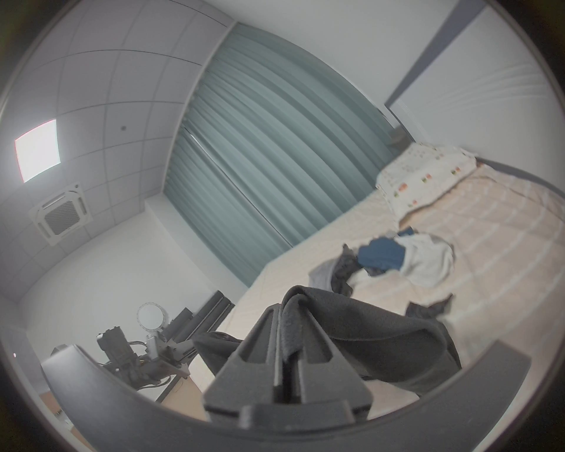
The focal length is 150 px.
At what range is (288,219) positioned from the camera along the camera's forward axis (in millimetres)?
1863

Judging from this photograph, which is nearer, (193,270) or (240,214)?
(240,214)

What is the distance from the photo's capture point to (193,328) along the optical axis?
1.989 metres

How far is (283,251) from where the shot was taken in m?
2.123

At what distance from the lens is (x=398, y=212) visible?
1.768ft

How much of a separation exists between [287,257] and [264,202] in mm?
772

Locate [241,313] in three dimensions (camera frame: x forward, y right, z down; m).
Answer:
(1.104, -0.329, 0.705)

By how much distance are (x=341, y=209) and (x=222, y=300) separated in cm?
256.7

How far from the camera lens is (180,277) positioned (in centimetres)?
254.3

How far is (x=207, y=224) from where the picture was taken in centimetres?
259.2

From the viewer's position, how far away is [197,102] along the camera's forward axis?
1.586 metres

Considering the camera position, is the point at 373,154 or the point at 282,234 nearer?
the point at 373,154

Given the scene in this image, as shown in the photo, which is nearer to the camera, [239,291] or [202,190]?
[202,190]

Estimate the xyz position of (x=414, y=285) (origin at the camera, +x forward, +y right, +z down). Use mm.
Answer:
(309, 352, 158)

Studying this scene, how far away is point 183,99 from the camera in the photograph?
1524mm

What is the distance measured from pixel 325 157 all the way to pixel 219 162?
1382 millimetres

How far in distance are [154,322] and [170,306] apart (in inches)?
16.79

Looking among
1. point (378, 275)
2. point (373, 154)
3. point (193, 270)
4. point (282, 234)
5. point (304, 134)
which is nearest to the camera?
point (378, 275)

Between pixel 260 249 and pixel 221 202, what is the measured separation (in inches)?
36.91

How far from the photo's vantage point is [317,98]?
1.148m

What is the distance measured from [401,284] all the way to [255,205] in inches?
70.98

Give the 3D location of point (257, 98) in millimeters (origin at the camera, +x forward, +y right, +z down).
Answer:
(1333, -266, -1376)

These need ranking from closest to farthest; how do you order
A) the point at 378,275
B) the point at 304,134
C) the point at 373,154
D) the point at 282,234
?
the point at 378,275 → the point at 373,154 → the point at 304,134 → the point at 282,234
